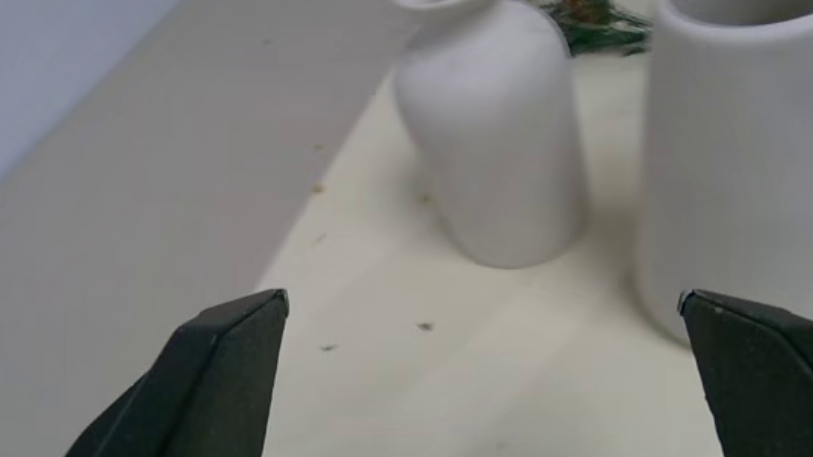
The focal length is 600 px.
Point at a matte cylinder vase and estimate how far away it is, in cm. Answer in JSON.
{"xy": [482, 79], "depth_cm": 21.0}
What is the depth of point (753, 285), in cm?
18.9
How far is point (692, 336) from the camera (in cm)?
10.3
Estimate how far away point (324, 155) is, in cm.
38.2
